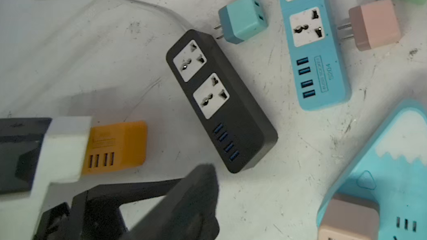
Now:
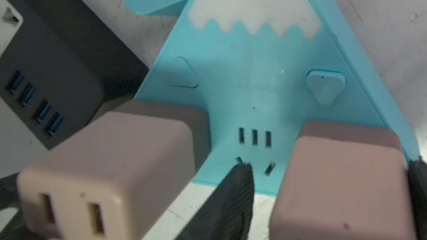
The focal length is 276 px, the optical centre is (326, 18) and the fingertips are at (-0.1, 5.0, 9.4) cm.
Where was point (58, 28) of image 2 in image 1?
[246, 104]
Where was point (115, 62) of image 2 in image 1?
[268, 127]
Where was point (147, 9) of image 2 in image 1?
[309, 108]
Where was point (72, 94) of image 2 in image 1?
[247, 141]
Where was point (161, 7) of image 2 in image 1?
[317, 108]
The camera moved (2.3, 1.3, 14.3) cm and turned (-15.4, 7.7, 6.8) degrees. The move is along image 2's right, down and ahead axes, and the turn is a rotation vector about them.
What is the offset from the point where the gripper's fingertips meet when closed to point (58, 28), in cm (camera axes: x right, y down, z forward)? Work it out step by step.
Match in image 1: (246, 104)
Lens distortion: small
Without the rotation = (246, 104) rotated by (15.4, -7.7, -6.8) degrees = (216, 40)
Shift in x = 216 - 58 = 158 px
Pixels from centre = 216 - 326 = -110 px
Depth = (focal length · move right - pixels from centre · move ahead) / shift = (276 · 2.3 - (-110) · 14.3) / 158 = (634.8 - (-1573)) / 158 = 2207.8 / 158 = 14.0 cm
Right of the camera = (x - centre x) · depth / focal length = (58 - 326) · 14.0 / 276 = -13.6 cm
Down from the camera = (y - centre y) · depth / focal length = (28 - 18) · 14.0 / 276 = 0.5 cm
From the fingertips = (right, down, depth) - fingertips = (-13.6, 0.5, 14.0) - (-0.1, 5.0, 9.4) = (-13.5, -4.5, 4.6) cm
Would the fingertips close on that exact spot? no
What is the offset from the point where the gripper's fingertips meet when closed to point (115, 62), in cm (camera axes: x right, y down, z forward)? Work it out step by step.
Match in image 1: (268, 127)
Lens distortion: small
Without the rotation = (268, 127) rotated by (15.4, -7.7, -6.8) degrees = (242, 58)
Shift in x = 242 - 115 = 127 px
Pixels from centre = 242 - 326 = -84 px
Depth = (focal length · move right - pixels from centre · move ahead) / shift = (276 · 2.3 - (-84) · 14.3) / 127 = (634.8 - (-1201.2)) / 127 = 1836 / 127 = 14.5 cm
Right of the camera = (x - centre x) · depth / focal length = (115 - 326) · 14.5 / 276 = -11.1 cm
Down from the camera = (y - centre y) · depth / focal length = (62 - 18) · 14.5 / 276 = 2.3 cm
From the fingertips = (right, down, depth) - fingertips = (-11.1, 2.3, 14.5) - (-0.1, 5.0, 9.4) = (-11.0, -2.7, 5.1) cm
Would the fingertips close on that exact spot? no
